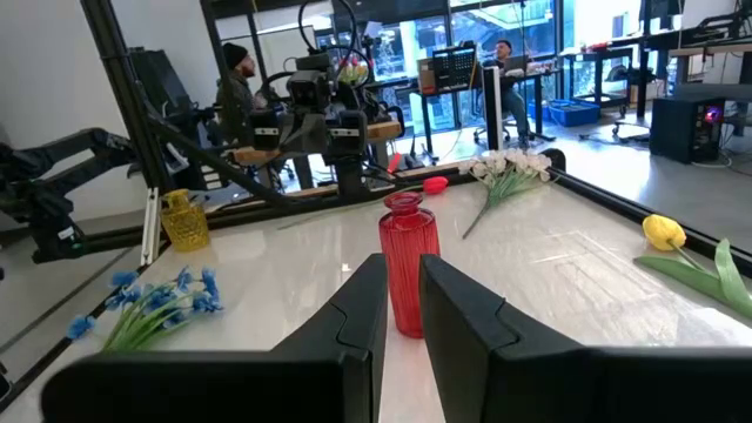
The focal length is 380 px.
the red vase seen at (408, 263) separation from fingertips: 9.0 in
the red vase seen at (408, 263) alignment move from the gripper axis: 0.7 in right / 4.2 in down
